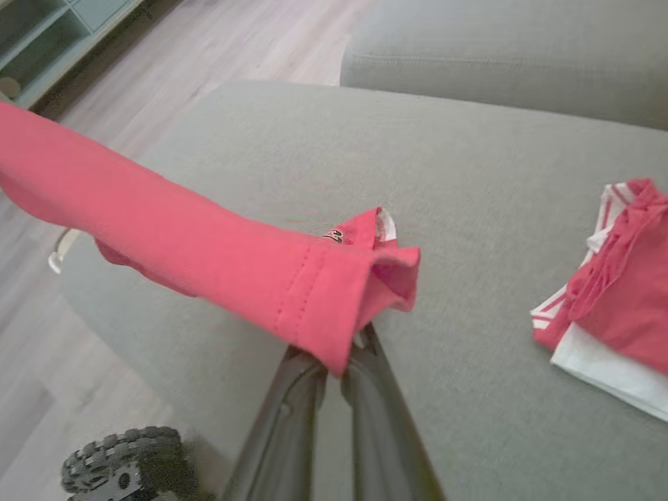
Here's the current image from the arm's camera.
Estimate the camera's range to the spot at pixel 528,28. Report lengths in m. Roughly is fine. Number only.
0.55

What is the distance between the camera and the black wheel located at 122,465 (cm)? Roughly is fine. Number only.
51

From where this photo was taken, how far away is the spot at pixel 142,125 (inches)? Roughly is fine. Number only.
60

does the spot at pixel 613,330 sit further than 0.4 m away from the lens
no

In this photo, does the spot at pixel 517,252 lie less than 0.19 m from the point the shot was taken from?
no

